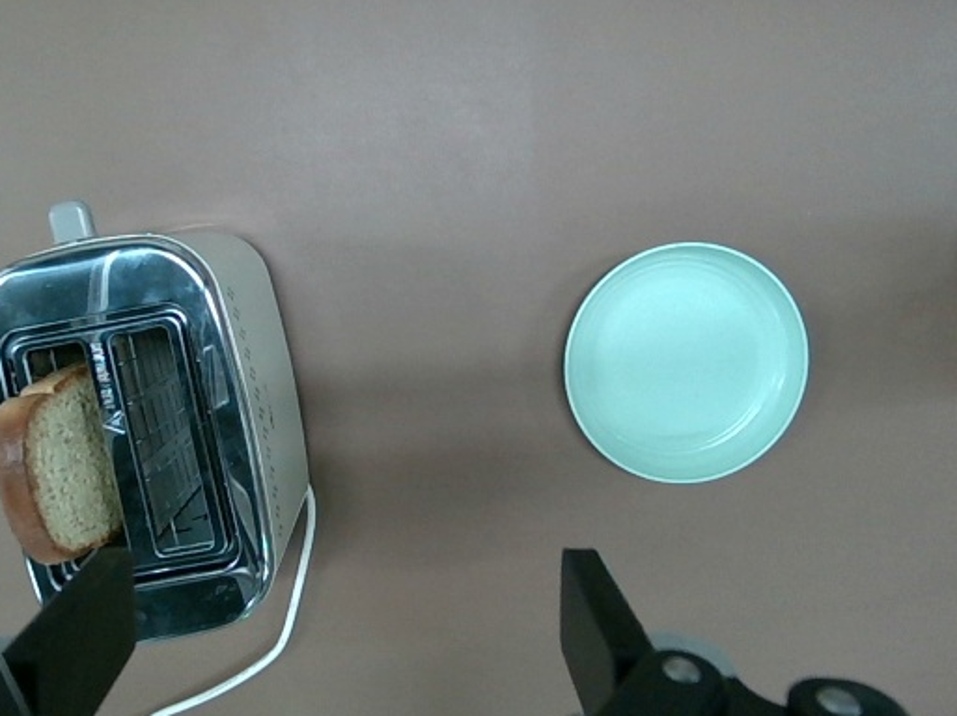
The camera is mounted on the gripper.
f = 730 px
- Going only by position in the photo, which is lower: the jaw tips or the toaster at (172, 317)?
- the jaw tips
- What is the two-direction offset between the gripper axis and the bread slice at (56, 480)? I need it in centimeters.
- 18.2 centimeters to the left, 6.8 centimeters down
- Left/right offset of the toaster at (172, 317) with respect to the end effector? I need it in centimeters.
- 12.2 centimeters to the left
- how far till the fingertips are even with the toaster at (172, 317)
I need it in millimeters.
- approximately 263 millimeters
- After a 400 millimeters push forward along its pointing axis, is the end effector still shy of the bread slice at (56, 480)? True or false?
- false
